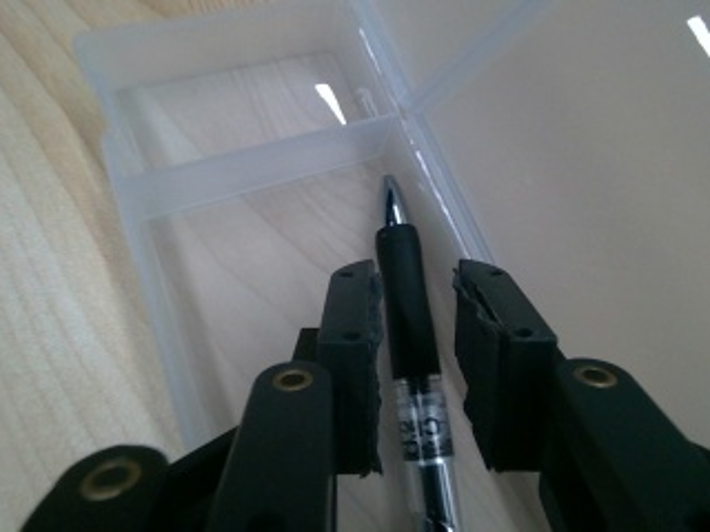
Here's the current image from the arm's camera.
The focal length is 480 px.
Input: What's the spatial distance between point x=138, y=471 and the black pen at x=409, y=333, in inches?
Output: 2.2 inches
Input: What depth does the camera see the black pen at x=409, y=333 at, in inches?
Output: 3.8 inches
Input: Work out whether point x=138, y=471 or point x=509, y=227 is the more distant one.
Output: point x=509, y=227
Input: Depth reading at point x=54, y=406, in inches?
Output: 4.4 inches
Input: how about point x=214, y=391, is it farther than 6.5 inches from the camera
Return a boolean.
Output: false
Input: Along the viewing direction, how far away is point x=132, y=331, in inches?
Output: 4.6 inches
